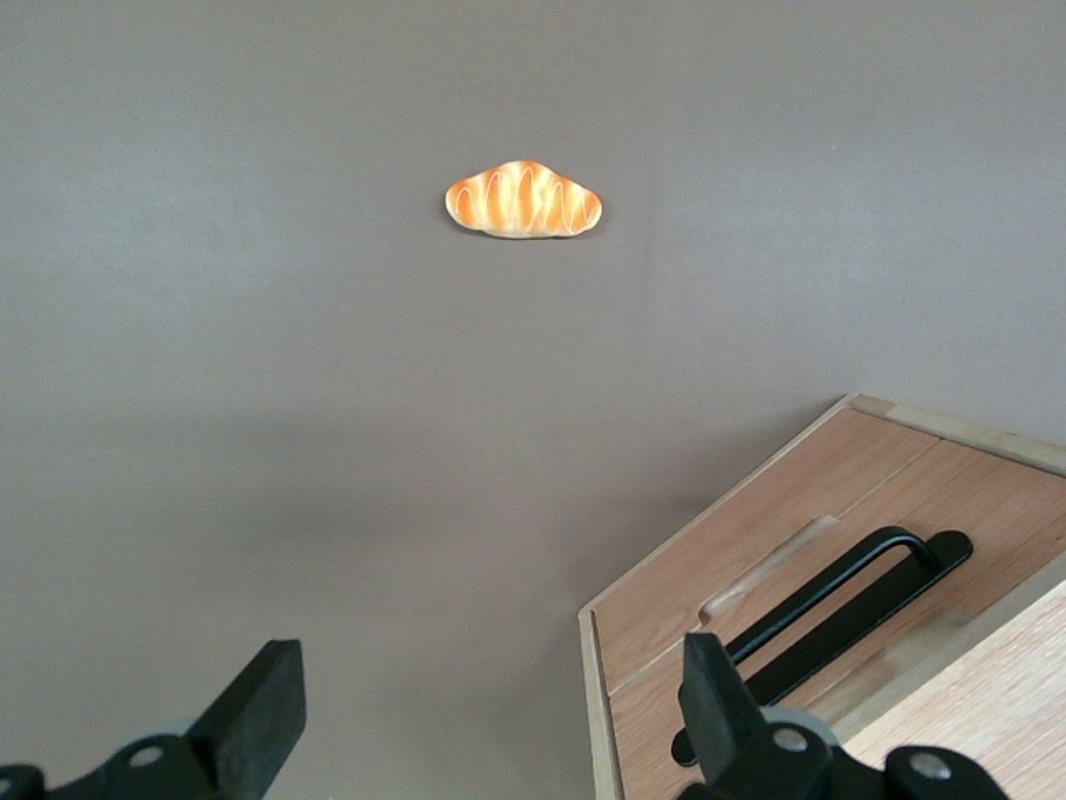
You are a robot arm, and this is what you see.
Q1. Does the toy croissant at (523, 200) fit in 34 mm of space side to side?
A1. nope

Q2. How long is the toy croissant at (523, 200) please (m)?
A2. 0.134 m

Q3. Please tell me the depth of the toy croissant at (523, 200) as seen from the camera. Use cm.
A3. 54.9 cm

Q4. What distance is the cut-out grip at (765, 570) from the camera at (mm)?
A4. 469 mm

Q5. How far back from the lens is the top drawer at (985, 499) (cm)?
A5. 37.0 cm

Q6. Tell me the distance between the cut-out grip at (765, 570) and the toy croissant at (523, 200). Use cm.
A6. 35.4 cm

